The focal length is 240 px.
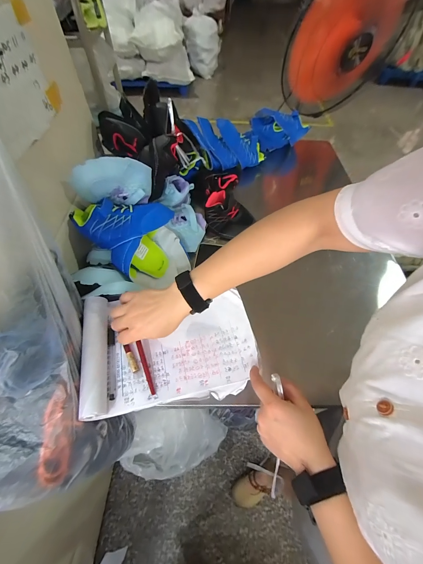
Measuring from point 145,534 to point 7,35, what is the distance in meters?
1.396

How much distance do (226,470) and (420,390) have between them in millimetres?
1069

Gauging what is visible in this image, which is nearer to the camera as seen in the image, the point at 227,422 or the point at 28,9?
the point at 28,9

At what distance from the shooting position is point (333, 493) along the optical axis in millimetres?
245

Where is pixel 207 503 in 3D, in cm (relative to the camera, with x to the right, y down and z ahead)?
(-1.6, 87.6, 93.2)

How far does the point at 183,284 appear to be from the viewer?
1.076ft

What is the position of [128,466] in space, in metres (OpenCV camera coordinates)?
(-0.216, 0.481, 0.617)

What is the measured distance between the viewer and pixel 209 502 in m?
0.935

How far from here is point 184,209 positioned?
0.639m

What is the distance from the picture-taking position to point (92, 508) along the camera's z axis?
2.523ft

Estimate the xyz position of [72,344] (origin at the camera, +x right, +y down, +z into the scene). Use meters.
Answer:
(-0.205, 0.093, 0.350)

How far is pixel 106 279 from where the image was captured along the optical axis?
1.480 feet

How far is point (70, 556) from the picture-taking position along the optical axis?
66.9 cm

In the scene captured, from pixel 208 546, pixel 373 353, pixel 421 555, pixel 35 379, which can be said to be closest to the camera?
pixel 421 555

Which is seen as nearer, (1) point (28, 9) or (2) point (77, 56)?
(1) point (28, 9)

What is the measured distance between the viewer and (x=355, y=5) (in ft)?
2.521

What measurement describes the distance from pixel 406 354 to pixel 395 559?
0.138 metres

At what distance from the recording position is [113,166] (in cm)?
47.8

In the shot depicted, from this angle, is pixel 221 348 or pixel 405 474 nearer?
pixel 405 474

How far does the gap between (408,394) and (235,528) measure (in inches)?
43.48

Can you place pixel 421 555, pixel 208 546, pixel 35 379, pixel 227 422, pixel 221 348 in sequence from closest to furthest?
pixel 421 555 < pixel 35 379 < pixel 221 348 < pixel 227 422 < pixel 208 546

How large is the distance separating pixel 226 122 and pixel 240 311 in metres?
0.703

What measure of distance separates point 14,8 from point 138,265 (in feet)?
1.382
